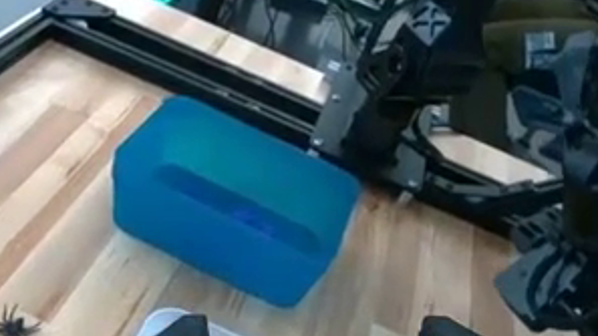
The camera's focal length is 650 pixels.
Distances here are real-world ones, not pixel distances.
The distance separating point x=294, y=103 and point x=365, y=306 is roughly 284 millimetres.
As the crow flies, point x=419, y=226 to point x=584, y=260 is 199 millimetres.
Relative to the camera, point x=419, y=226 sits at a depth of 675 millimetres.
Depth comparison of point x=365, y=306 and point x=490, y=280: the farther is point x=490, y=280.
The picture puts point x=294, y=103 at a depth of 754 millimetres.
